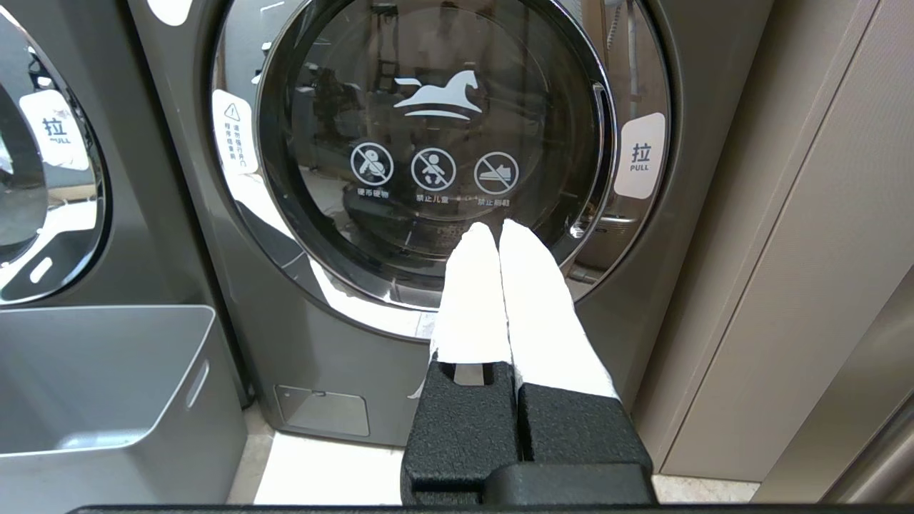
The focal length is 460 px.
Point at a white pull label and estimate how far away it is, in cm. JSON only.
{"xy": [645, 129], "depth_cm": 50.8}
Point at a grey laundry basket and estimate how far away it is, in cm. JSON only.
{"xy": [122, 422], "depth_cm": 86.2}
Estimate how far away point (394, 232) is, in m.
0.60
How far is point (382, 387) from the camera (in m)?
0.77
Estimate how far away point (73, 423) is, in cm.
84.7
